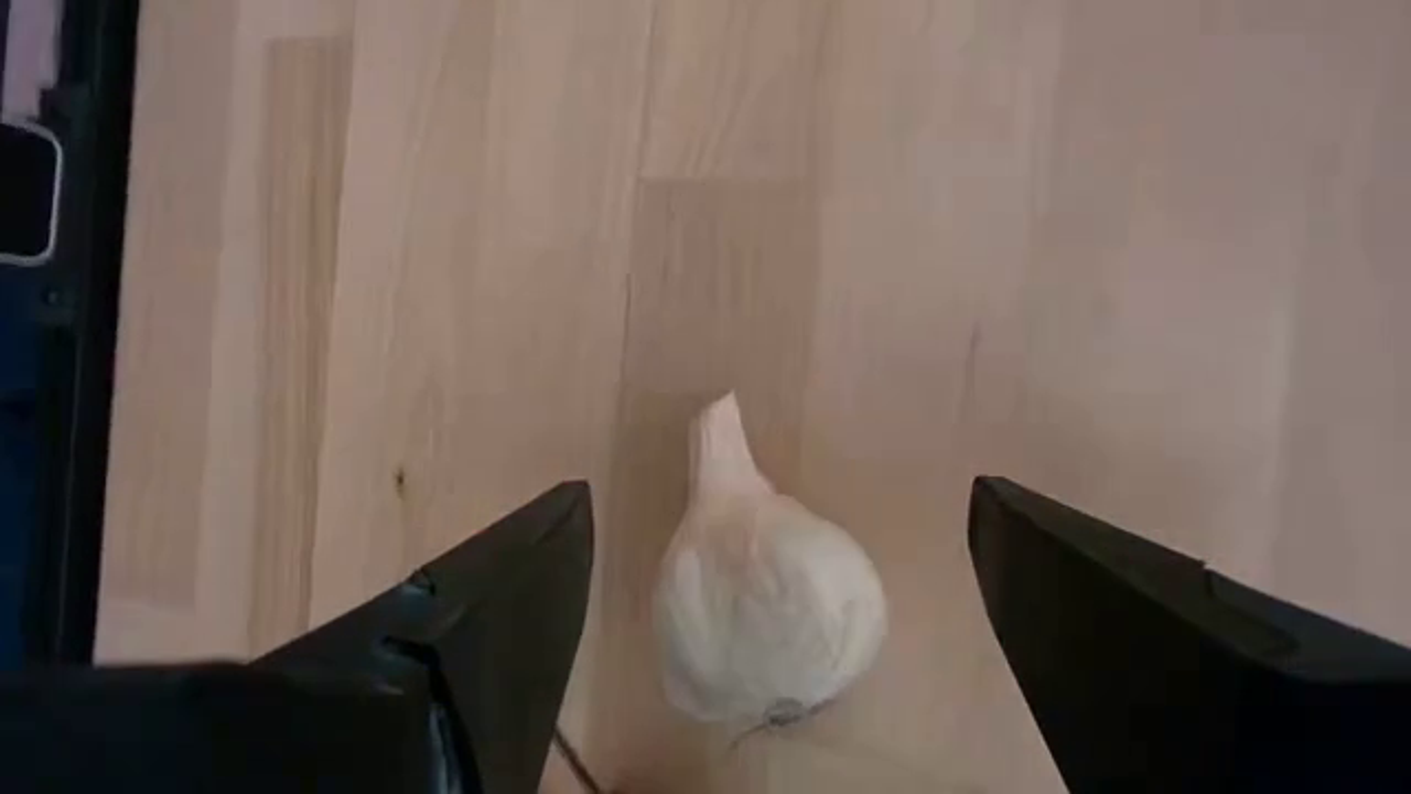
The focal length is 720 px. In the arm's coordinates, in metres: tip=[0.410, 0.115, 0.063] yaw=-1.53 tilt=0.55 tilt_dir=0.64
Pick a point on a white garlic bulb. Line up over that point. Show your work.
White garlic bulb: at (772, 603)
Where the gripper would land: (817, 505)
Gap right in the image ≈ -0.005 m
Gap up in the image ≈ -0.016 m
Image right, in the arm's axes = (cos(yaw), sin(yaw)) = (cos(-1.53), sin(-1.53)) = (0.041, -0.999)
Image up, in the arm's axes = (-sin(yaw), cos(yaw)) = (0.999, 0.041)
Move = gap right × image right + gap up × image up = -0.005 × (0.041, -0.999) + (-0.016) × (0.999, 0.041) = (-0.016, 0.004) m
Goal = tip + move = (0.410, 0.115) + (-0.016, 0.004) = (0.394, 0.119) m
Length of the move = √((-0.016)² + 0.004²) = 0.016 m
Lined up before moving (within 0.02 m)? 0.016 < 0.02, so yes
